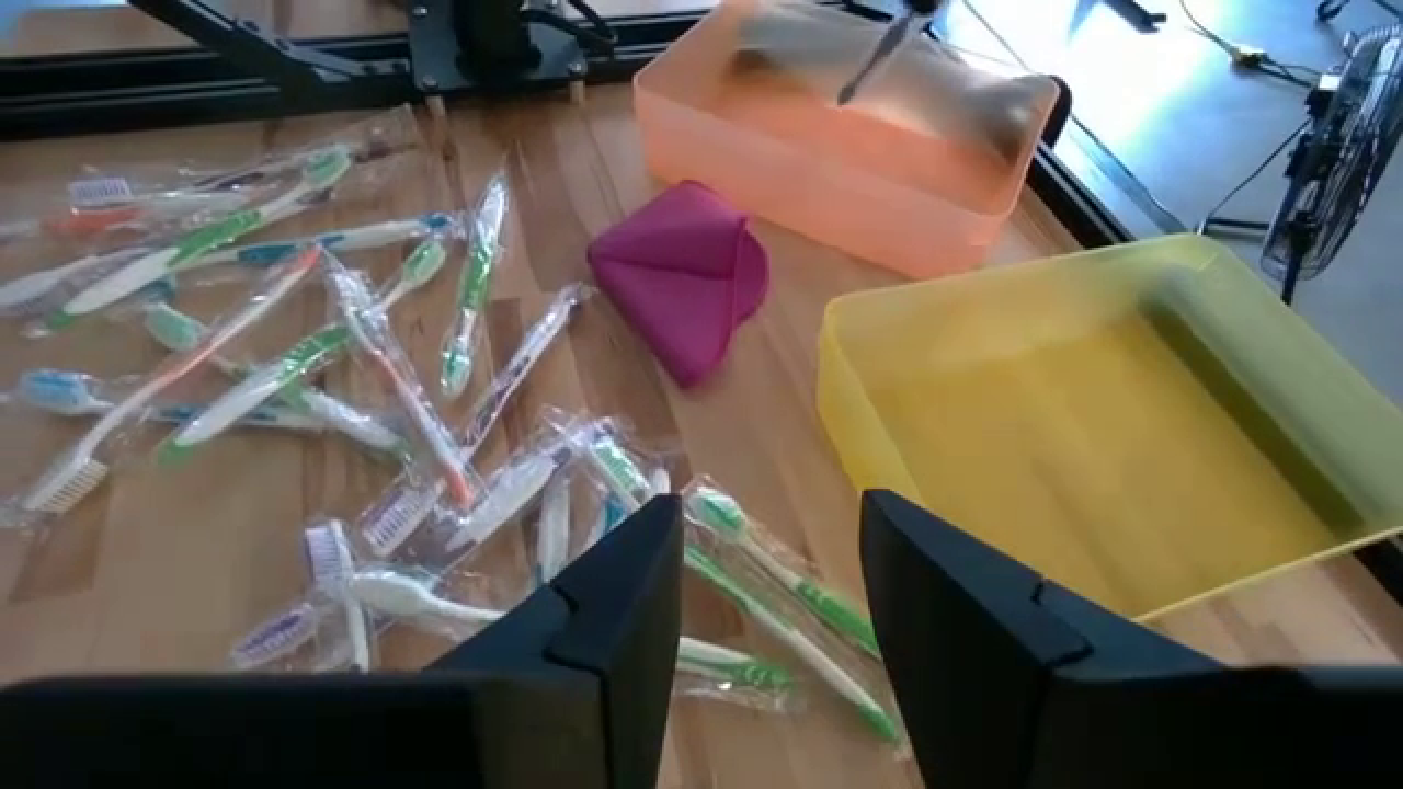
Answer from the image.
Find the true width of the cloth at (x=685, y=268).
9.5 centimeters.
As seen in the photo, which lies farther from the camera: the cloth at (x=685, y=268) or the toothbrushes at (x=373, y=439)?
The cloth.
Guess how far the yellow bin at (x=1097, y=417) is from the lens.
39.9 centimeters.
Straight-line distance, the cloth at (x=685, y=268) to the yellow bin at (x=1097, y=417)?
25.3 centimeters.
